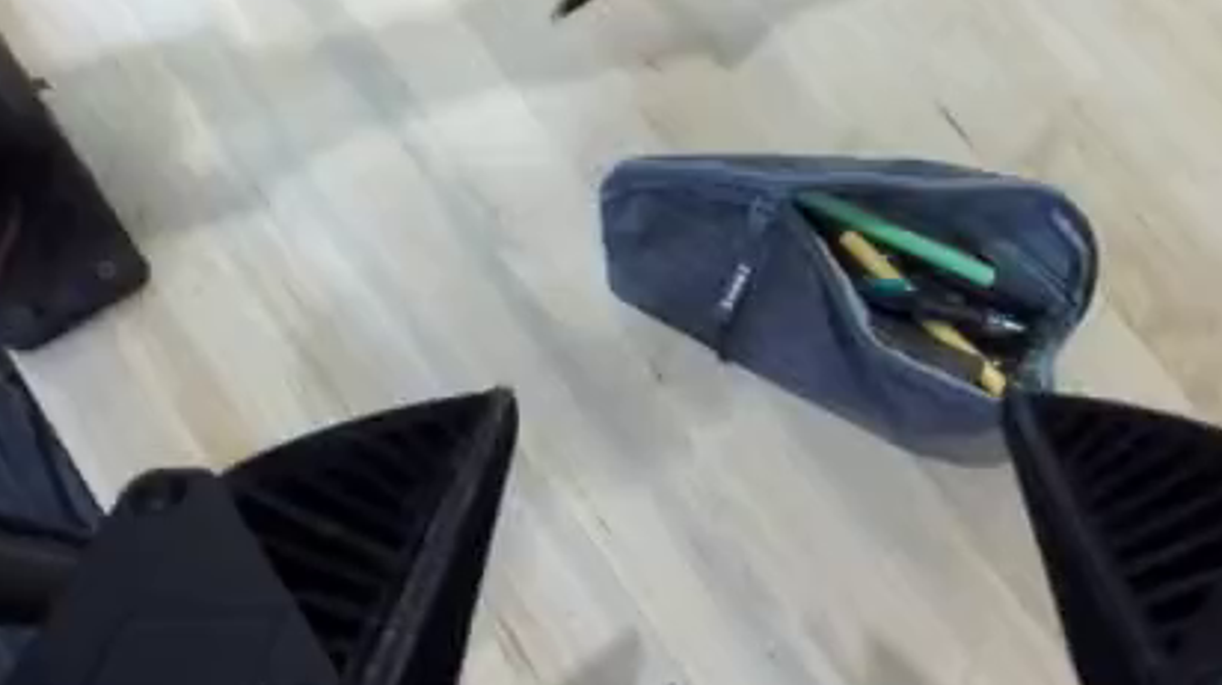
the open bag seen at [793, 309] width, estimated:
11.8 centimeters
